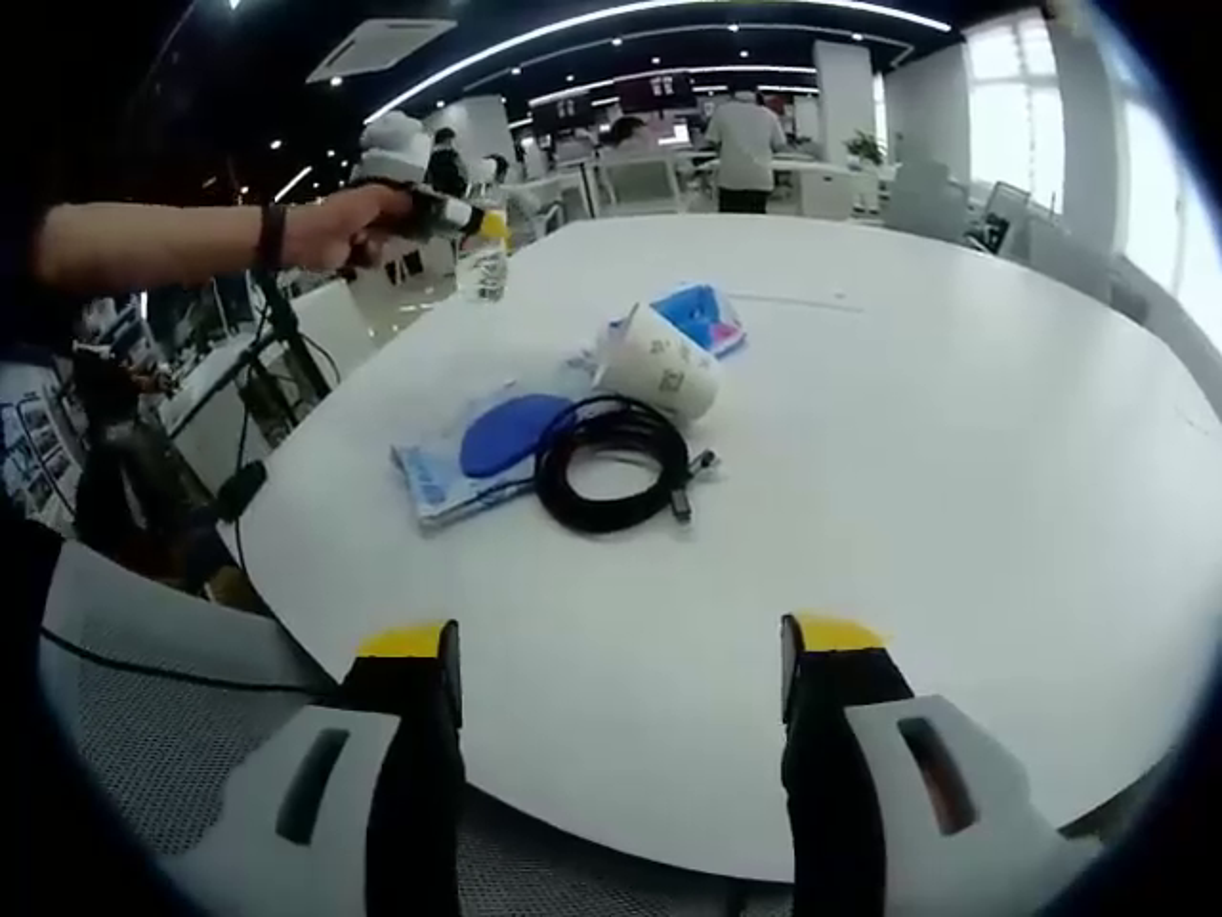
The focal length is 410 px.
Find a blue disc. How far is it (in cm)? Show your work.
Pixel: (503, 438)
Edge pixels: (461, 462), (566, 399)
Size in the image = sqrt((566 - 461)^2 + (462 - 399)^2) = 122 px
Actual size: about 10.5 cm
Depth = focal length * actual size / size in the image = 410 * 10.5 / 122 = 35.3 cm
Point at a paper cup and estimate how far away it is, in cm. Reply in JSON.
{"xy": [655, 363], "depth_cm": 27.5}
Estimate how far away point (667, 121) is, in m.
2.336
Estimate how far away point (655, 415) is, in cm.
30.2
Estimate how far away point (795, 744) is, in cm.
6.7
